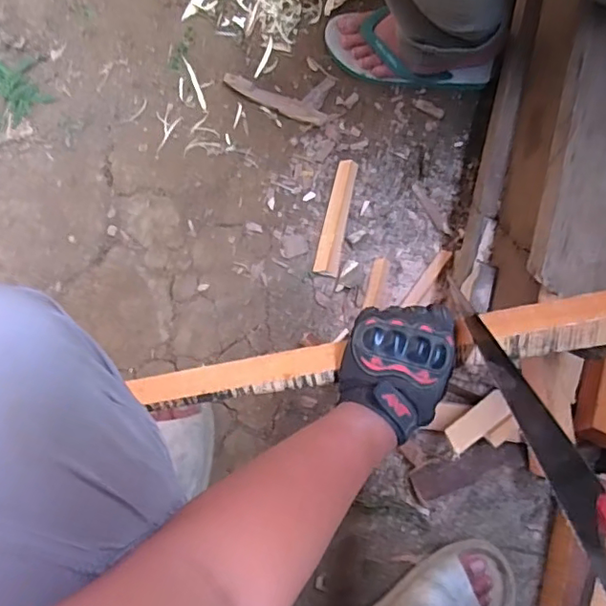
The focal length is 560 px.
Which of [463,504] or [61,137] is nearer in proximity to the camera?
[463,504]

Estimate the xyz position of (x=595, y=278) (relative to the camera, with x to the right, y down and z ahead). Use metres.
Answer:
(0.317, -0.026, 0.603)

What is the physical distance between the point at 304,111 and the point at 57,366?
0.669 m

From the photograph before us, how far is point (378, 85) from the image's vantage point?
87.0 cm

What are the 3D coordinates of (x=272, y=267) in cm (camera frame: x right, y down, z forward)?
(-4.4, -5.2, 80.9)

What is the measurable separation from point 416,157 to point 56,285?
566 millimetres

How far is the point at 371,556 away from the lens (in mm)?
729

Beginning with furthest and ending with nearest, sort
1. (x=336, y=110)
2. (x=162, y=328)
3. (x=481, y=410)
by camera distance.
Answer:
(x=336, y=110)
(x=162, y=328)
(x=481, y=410)

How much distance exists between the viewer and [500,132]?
0.768 m

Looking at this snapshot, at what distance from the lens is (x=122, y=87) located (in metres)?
0.879

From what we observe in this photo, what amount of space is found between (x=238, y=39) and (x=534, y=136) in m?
0.479

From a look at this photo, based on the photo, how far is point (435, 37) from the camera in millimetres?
719

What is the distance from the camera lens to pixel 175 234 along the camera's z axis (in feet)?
2.688

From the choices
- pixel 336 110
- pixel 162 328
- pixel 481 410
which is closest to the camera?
pixel 481 410

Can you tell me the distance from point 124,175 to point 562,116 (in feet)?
1.990

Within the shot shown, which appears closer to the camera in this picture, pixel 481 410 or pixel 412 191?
pixel 481 410

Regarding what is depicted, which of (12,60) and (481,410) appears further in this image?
(12,60)

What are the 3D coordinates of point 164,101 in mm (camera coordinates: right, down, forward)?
(-217, -316, 874)

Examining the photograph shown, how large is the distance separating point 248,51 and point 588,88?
0.503 metres

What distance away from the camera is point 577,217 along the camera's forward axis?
603 millimetres

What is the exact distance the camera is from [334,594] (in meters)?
0.721

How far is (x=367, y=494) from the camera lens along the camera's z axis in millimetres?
751

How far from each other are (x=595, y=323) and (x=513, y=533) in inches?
13.93
